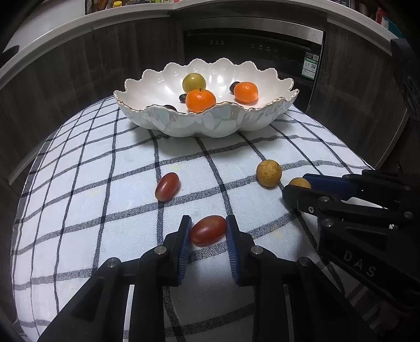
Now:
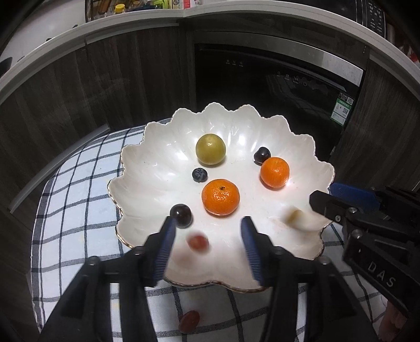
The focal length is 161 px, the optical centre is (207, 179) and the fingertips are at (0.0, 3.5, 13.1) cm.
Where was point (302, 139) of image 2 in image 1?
[267, 72]
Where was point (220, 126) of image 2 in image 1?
[202, 72]
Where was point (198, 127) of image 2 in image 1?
[184, 72]
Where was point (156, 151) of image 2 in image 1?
[151, 88]
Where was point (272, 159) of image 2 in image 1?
[243, 83]
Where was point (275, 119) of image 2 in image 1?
[245, 64]
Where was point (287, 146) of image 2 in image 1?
[256, 80]
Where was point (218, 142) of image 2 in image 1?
[199, 77]
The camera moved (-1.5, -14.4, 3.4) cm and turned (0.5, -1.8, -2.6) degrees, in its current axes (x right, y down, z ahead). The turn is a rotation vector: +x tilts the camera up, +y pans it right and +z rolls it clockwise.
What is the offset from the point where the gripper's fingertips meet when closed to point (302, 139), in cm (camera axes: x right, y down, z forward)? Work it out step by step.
In image 1: (267, 72)
Lens distortion: too large to triangulate
Depth ≈ 21.9 cm
Right of the camera ≈ 15.2 cm
Down from the camera ≈ -6.3 cm
Offset = (right, down, depth) - fingertips = (15.2, -6.3, 21.9) - (0.0, 3.5, 13.1) = (15.2, -9.8, 8.8) cm
If I closed now, would that point be between the fingertips? no
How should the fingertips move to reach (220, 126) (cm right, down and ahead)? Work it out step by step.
In image 1: (202, 72)
Lens distortion: too large to triangulate
Depth ≈ 28.4 cm
Right of the camera ≈ 2.4 cm
Down from the camera ≈ -9.6 cm
Offset = (right, down, depth) - fingertips = (2.4, -9.6, 28.4) - (0.0, 3.5, 13.1) = (2.4, -13.1, 15.3) cm
If I closed now, would that point be between the fingertips? no
